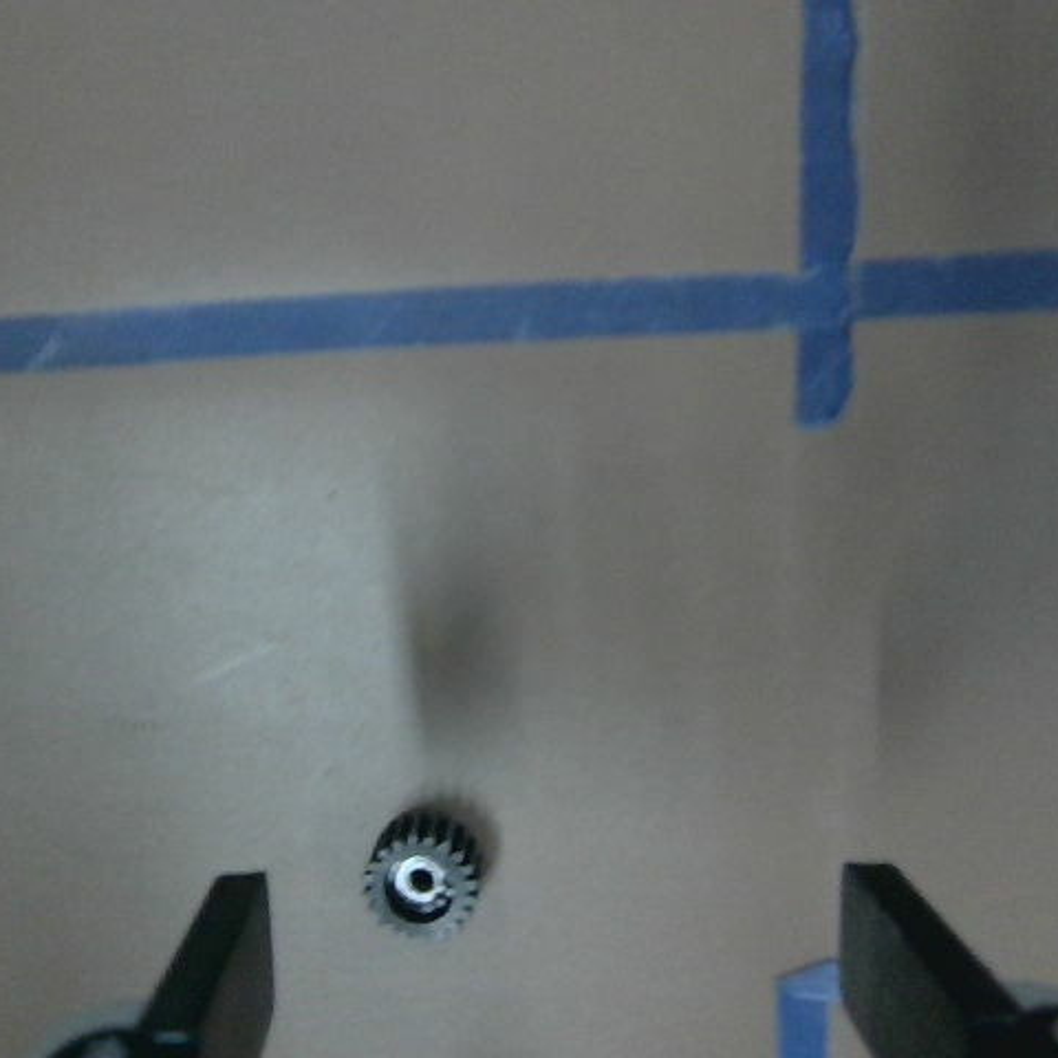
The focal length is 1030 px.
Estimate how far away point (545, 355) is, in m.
0.18
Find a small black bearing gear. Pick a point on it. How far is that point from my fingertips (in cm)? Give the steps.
Where the fingertips would meet: at (549, 898), depth ~ 16.0 cm
Small black bearing gear: at (422, 871), depth ~ 19.4 cm
Ahead = object depth - fingertip depth = 19.4 - 16.0 = 3.4 cm
Right of the fingertips ~ -2.2 cm
Down from the fingertips ~ 0.7 cm
Straight-line distance = sqrt(ahead**2 + right**2 + down**2) = sqrt(3.4**2 + (-2.2)**2 + 0.7**2) = 4.1 cm
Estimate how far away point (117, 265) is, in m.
0.19
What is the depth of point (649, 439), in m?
0.18
